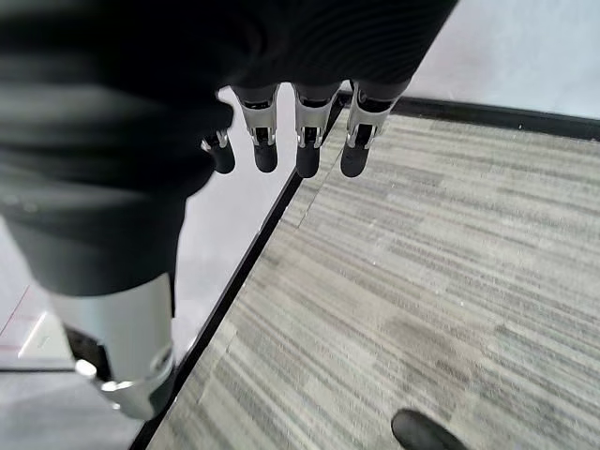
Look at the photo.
The actual distance between the surface at (123, 360) and the surface at (61, 284) is close to 0.02 m.
In this photo, of the surface at (343, 239) and the surface at (61, 284), the one closer to the camera is the surface at (61, 284).
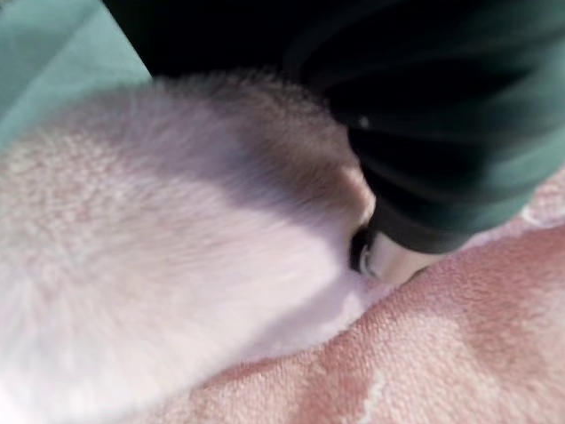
The actual distance between the surface at (494, 72) and the surface at (322, 130) is close to 0.07 m.
In this photo, of the surface at (322, 130) and the surface at (494, 72), the one closer to the camera is the surface at (494, 72).
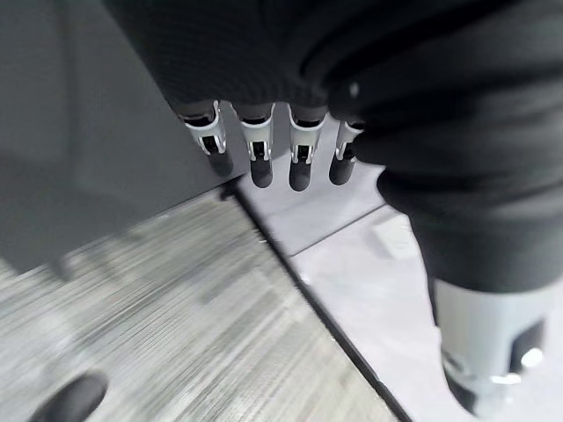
The actual distance between the surface at (221, 220) and the surface at (56, 362) is close to 0.41 m.
In this photo, of the surface at (56, 362) and the surface at (475, 293), the one closer to the camera is the surface at (475, 293).
